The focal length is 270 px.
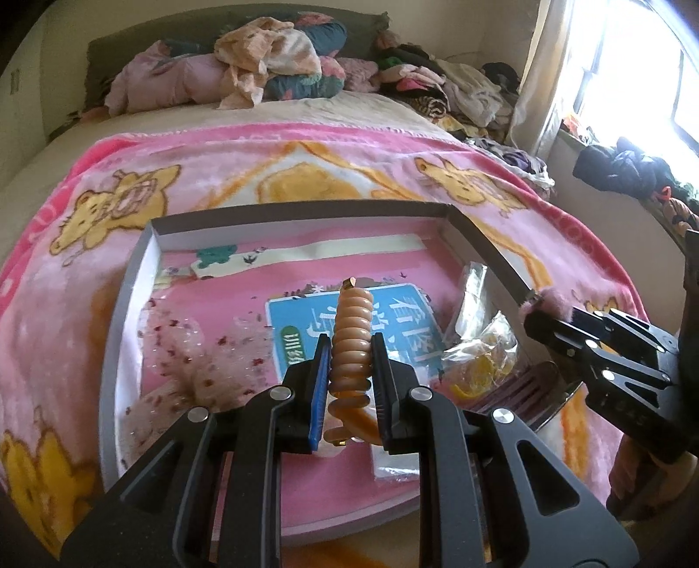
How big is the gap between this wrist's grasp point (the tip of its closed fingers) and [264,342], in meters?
0.043

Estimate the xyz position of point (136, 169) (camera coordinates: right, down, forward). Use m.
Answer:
(-0.341, -0.174, 0.306)

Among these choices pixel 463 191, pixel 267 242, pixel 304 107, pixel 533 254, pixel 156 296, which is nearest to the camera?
pixel 156 296

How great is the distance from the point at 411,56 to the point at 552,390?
1809mm

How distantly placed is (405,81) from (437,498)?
5.446ft

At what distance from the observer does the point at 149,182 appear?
0.285 meters

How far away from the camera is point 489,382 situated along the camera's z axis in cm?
15.0

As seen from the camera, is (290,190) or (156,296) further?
(290,190)

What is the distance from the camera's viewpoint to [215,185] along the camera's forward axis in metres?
0.294

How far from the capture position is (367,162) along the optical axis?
415 millimetres

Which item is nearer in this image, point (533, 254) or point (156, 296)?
point (156, 296)

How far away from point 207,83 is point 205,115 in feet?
0.827

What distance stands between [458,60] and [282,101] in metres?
1.707

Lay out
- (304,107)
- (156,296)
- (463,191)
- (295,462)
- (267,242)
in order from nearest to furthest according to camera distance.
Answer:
(295,462)
(156,296)
(267,242)
(463,191)
(304,107)

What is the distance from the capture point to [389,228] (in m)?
0.268

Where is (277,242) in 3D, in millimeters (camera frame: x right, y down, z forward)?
(-64, -31, 233)

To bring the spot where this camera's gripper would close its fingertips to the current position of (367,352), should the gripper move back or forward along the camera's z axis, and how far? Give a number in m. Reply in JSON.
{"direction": "back", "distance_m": 0.022}

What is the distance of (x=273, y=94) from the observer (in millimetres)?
806

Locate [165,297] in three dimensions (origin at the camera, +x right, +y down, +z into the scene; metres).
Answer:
(-0.142, 0.015, 0.173)

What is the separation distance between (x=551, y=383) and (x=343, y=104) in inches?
41.21

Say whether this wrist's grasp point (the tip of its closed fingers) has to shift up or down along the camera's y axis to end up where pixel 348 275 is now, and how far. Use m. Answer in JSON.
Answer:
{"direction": "up", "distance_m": 0.037}

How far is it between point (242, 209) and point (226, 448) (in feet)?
0.629

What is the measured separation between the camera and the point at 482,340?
16.7 cm

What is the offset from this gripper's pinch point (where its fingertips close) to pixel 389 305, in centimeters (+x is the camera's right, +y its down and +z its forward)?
(3.1, -1.4, 7.3)

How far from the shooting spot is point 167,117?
0.624 meters

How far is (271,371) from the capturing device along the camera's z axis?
0.501ft

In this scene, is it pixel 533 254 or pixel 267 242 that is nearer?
pixel 267 242
